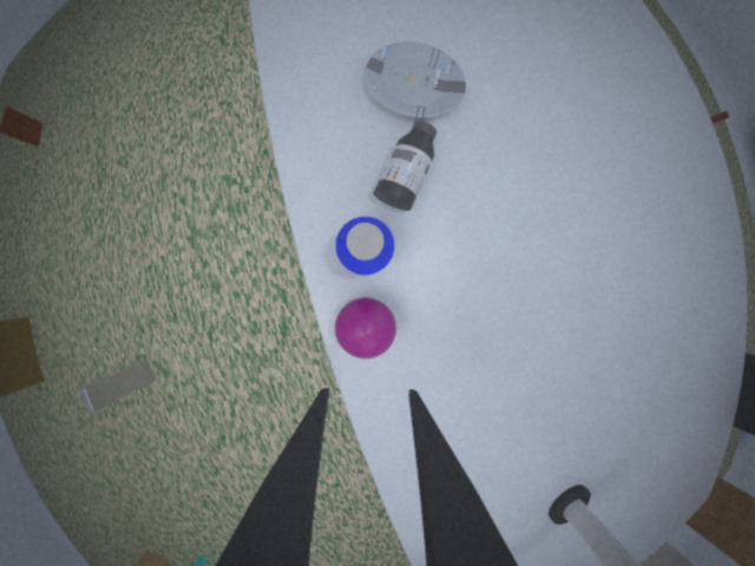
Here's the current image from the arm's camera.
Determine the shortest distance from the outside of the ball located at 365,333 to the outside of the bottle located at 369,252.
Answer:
~2.4 cm.
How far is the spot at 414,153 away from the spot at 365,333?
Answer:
~19.7 cm.
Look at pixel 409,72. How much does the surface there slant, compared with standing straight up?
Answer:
~90 deg.
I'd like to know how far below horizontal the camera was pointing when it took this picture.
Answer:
~87 deg.
